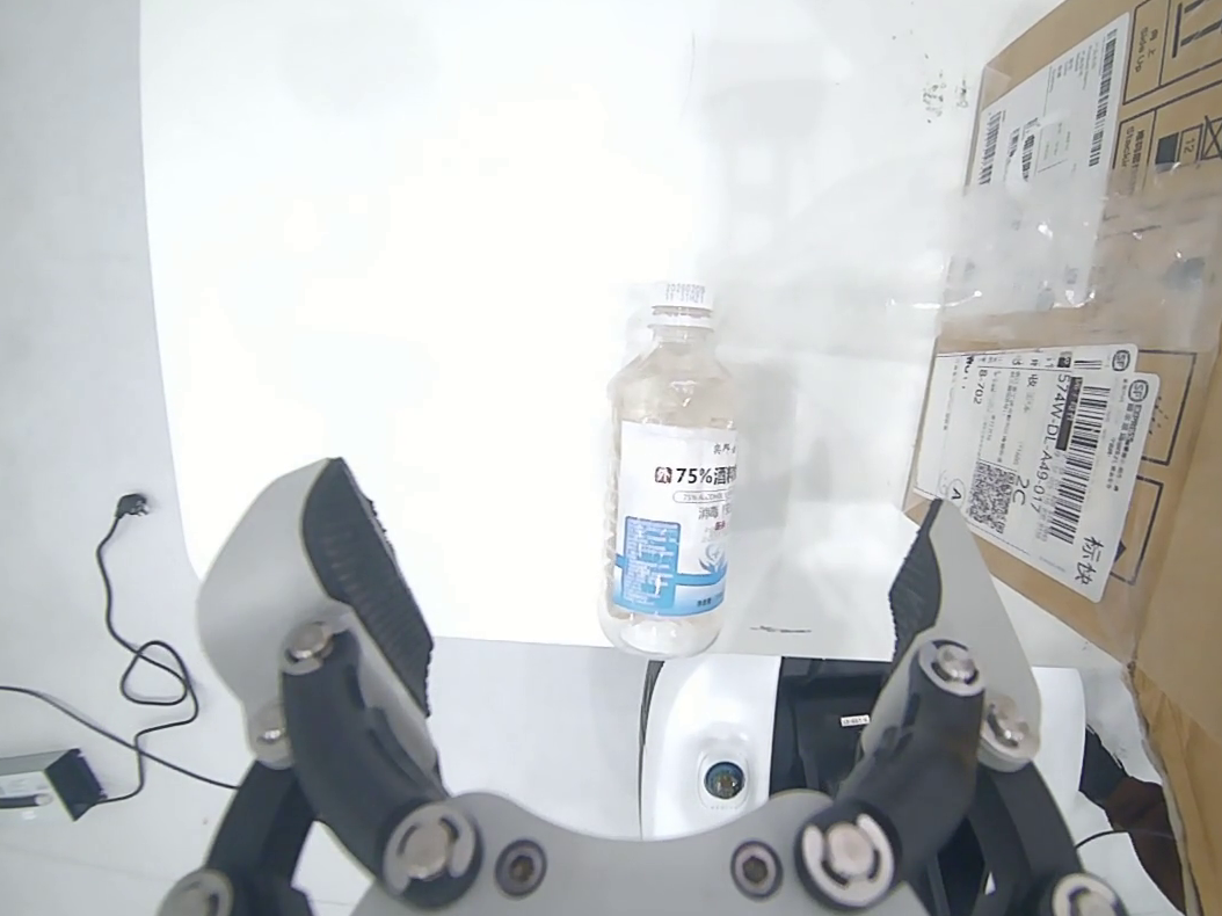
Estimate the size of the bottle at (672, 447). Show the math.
True span ≈ 17.5 cm
Opposite edges: (663, 659), (679, 284)
Span in pixels = √((679 - 663)² + (659 - 284)²) = 375 px
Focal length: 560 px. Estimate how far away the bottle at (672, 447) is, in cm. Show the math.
Distance from the camera = focal length · true span / span in pixels = 560 · 17.5 / 375 = 26.1 cm
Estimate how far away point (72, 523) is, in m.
0.938
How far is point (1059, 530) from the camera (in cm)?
18.3
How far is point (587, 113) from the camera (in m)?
0.269
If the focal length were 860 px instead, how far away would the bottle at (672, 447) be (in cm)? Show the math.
Distance from the camera = focal length · true span / span in pixels = 860 · 17.5 / 375 = 40.1 cm
